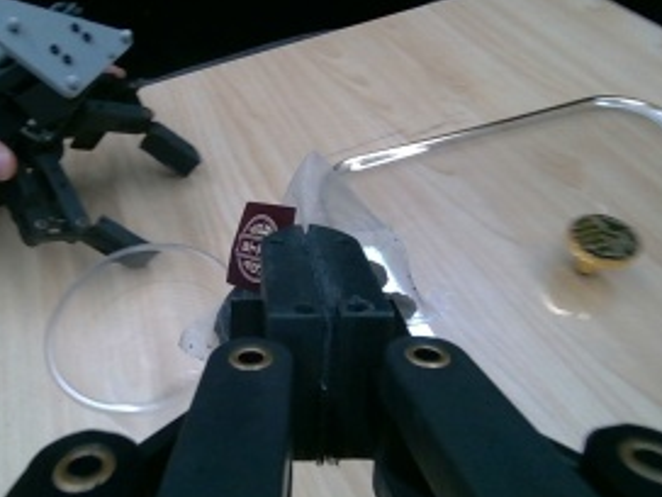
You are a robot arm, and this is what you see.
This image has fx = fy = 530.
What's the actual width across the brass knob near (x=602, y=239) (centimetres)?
Something like 3.3 cm.

